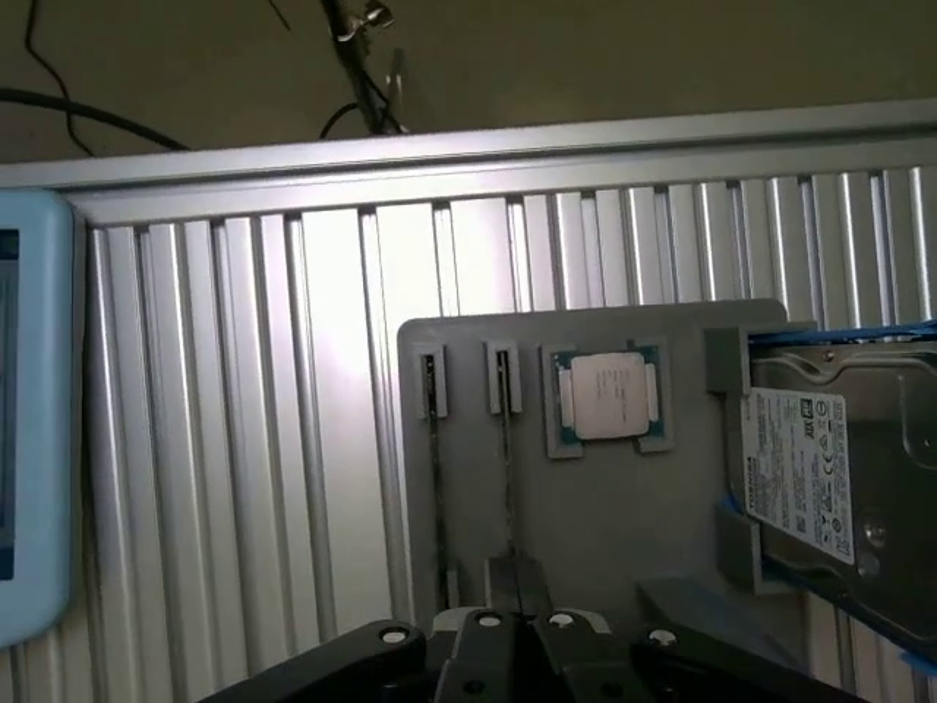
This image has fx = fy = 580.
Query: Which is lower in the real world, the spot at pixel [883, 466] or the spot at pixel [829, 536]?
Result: the spot at pixel [829, 536]
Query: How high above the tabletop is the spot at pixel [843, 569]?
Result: 4.0 inches
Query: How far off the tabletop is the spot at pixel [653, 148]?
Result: 0.0 inches
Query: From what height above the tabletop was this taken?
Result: 12.2 inches
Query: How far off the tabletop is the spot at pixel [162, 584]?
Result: 0.0 inches
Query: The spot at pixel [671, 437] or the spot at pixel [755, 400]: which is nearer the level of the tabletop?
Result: the spot at pixel [671, 437]
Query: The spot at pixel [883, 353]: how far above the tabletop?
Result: 4.9 inches
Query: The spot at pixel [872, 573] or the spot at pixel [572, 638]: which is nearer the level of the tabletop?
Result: the spot at pixel [872, 573]
